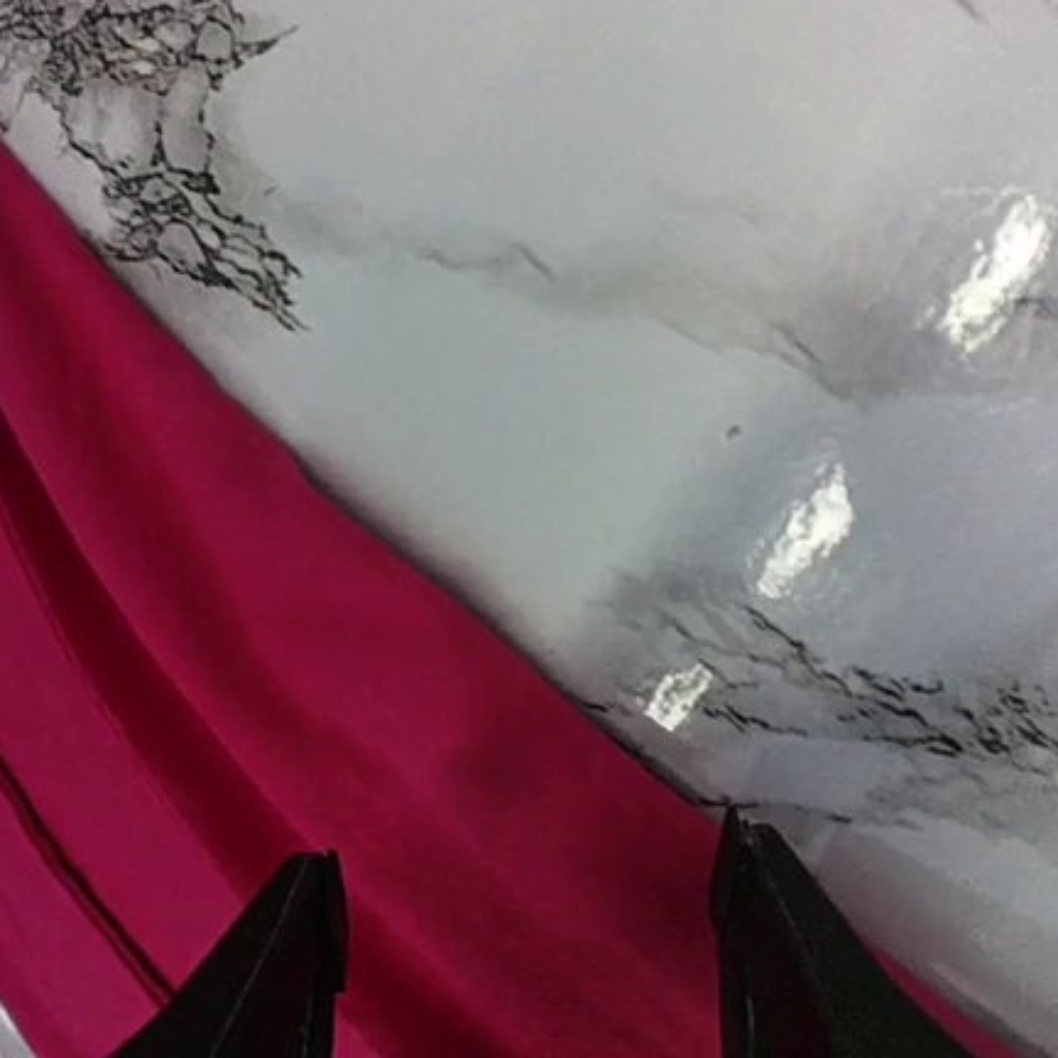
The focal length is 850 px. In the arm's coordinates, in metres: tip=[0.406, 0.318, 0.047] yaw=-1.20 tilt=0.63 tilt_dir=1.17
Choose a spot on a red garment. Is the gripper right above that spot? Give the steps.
Red garment: at (123, 672)
Going straight down, the gripper lands at: (593, 807)
Gap right in the picture ≈ -0.093 m
Gap up in the picture ≈ 0.010 m
Picture right, in the arm's axes = (cos(yaw), sin(yaw)) = (cos(-1.20), sin(-1.20)) = (0.362, -0.932)
Picture up, in the arm's axes = (-sin(yaw), cos(yaw)) = (0.932, 0.362)
Move = gap right · picture right + gap up · picture up = -0.093 · (0.362, -0.932) + 0.010 · (0.932, 0.362) = (-0.024, 0.090) m
New position = tip + move = (0.406, 0.318) + (-0.024, 0.090) = (0.382, 0.408) m
Distance to move = √((-0.024)² + 0.090²) = 0.093 m
Lined up (within 0.02 m)? 0.093 ≥ 0.02, so no
